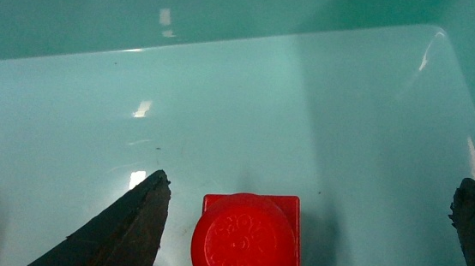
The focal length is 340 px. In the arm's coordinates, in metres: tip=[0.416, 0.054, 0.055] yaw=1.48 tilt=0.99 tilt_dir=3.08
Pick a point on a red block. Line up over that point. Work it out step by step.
Red block: at (244, 245)
Going straight down, the gripper lands at: (307, 212)
Offset right in the image: about -0.017 m
Offset up in the image: about -0.018 m
Image right, in the arm's axes = (cos(yaw), sin(yaw)) = (cos(1.48), sin(1.48)) = (0.091, 0.996)
Image up, in the arm's axes = (-sin(yaw), cos(yaw)) = (-0.996, 0.091)
Move = offset right * image right + offset up * image up = -0.017 * (0.091, 0.996) + (-0.018) * (-0.996, 0.091) = (0.016, -0.019) m
Goal = tip + move = (0.416, 0.054) + (0.016, -0.019) = (0.432, 0.035) m
Length of the move = sqrt(0.016^2 + (-0.019)^2) = 0.025 m
Already lined up (within 0.02 m)? 0.025 >= 0.02, so no
